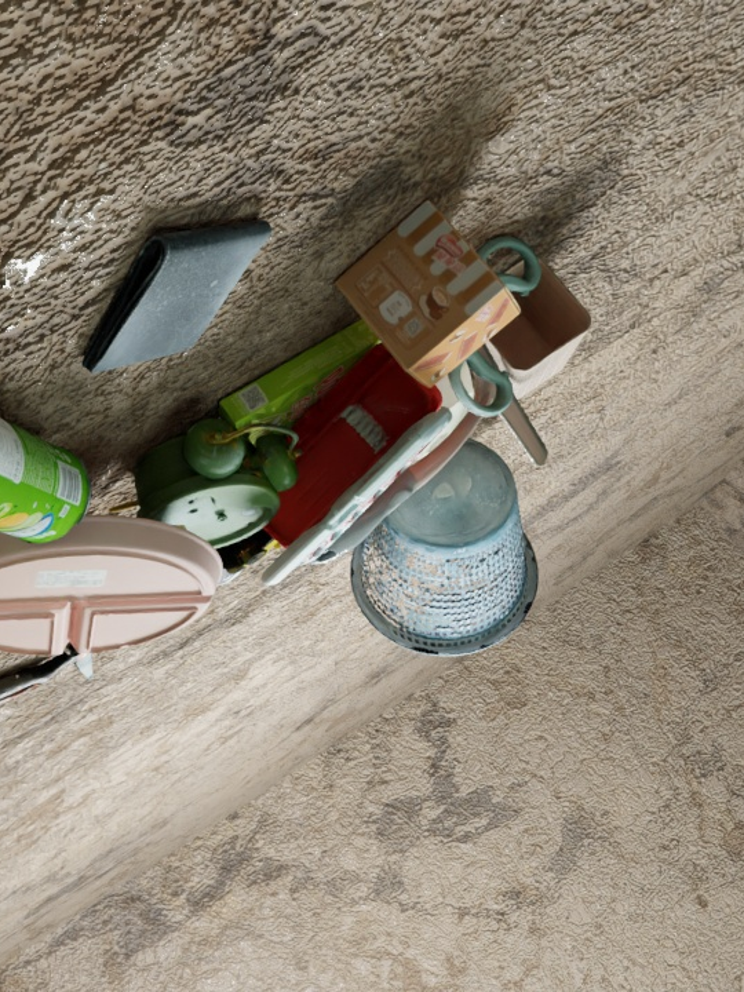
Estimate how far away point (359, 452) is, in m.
0.981
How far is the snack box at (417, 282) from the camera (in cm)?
96.1
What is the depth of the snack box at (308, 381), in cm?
105.5
